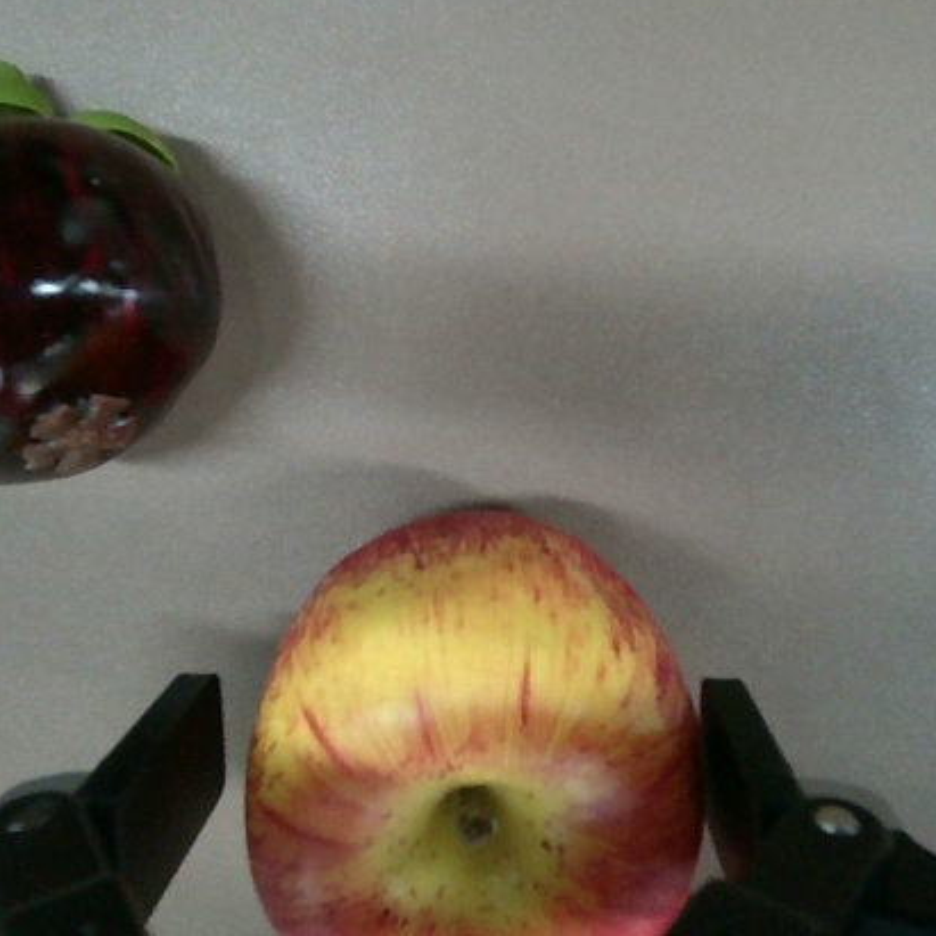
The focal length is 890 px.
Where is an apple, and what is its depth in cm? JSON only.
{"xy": [474, 752], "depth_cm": 11.5}
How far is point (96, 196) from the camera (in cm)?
12.6
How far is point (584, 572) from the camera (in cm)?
13.8
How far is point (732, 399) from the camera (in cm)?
17.5
